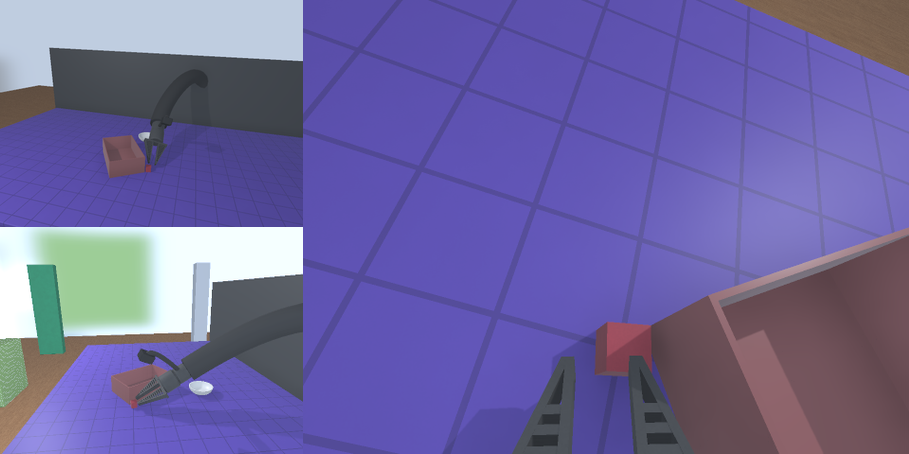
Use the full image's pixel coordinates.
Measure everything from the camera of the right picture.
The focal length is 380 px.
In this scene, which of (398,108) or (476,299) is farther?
(398,108)

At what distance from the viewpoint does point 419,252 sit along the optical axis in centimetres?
16.1

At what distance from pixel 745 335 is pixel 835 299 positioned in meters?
0.064

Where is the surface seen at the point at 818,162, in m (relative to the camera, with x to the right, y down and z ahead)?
(0.143, -0.043, 0.255)

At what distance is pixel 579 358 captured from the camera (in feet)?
0.526

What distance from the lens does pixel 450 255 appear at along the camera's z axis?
0.164 m

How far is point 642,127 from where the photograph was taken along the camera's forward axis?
22.6 cm

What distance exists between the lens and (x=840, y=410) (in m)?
0.179

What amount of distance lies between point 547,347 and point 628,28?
8.56 inches

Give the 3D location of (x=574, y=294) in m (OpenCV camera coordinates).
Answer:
(-0.014, 0.031, 0.172)

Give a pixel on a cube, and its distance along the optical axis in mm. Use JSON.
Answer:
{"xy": [621, 347], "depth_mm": 148}

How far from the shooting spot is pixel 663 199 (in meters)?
0.208

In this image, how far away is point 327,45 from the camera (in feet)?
0.630

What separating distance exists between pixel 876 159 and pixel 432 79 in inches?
11.73

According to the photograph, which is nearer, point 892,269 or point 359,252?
point 359,252

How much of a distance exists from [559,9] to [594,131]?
0.100 m

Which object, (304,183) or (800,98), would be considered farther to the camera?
(800,98)

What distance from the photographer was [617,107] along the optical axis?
0.747ft
